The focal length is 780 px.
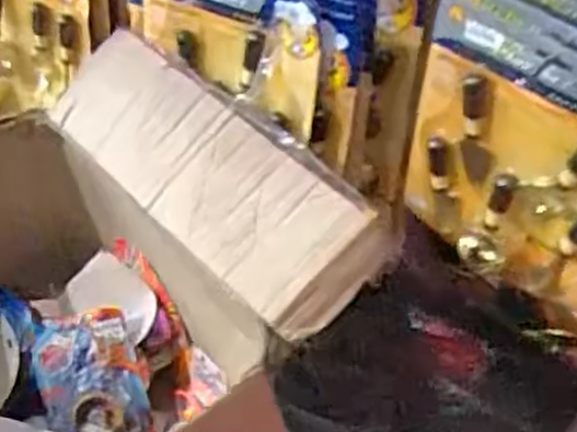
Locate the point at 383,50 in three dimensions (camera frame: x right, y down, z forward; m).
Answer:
(0.097, -0.171, 0.847)

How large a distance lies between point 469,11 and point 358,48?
11.6cm

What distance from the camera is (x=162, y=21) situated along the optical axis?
0.841 m

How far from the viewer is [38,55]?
97.7cm

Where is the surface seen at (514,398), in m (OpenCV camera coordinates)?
(0.313, 0.257, 1.120)

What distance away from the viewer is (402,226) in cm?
100.6

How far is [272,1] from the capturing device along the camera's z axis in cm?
76.4

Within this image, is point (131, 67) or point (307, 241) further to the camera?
point (131, 67)

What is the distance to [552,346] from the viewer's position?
98.4cm

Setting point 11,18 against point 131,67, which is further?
point 11,18

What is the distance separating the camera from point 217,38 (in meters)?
0.810

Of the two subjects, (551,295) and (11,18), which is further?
(11,18)

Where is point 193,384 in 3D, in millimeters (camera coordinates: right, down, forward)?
(-116, 206, 940)

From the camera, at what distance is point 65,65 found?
3.139ft

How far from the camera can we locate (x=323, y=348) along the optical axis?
120.3 centimetres

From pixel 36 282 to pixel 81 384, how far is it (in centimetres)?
28.5

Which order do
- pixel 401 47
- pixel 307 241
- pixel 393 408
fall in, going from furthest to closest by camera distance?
pixel 393 408 > pixel 401 47 > pixel 307 241

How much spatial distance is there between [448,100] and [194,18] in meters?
0.269

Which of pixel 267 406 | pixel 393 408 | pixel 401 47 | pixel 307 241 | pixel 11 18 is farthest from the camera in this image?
pixel 393 408

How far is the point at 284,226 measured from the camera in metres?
0.729

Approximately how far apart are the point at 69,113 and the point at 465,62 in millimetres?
435

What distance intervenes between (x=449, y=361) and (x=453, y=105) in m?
0.524

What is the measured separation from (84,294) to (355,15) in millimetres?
556
